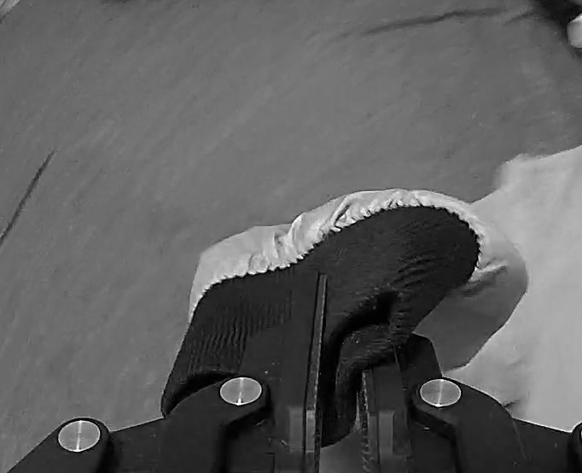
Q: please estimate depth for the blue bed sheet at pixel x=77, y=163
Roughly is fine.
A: approx. 61 centimetres
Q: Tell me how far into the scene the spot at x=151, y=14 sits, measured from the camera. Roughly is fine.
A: approx. 81 centimetres
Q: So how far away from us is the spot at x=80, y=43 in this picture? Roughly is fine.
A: approx. 78 centimetres
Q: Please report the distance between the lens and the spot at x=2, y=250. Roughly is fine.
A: approx. 54 centimetres
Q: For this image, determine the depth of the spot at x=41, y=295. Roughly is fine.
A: approx. 50 centimetres
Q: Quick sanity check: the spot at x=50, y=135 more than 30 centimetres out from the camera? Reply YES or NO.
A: YES
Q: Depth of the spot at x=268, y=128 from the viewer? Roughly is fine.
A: approx. 62 centimetres
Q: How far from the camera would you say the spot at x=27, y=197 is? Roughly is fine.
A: approx. 58 centimetres
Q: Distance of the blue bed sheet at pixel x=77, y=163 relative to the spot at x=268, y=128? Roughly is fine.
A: approx. 24 centimetres
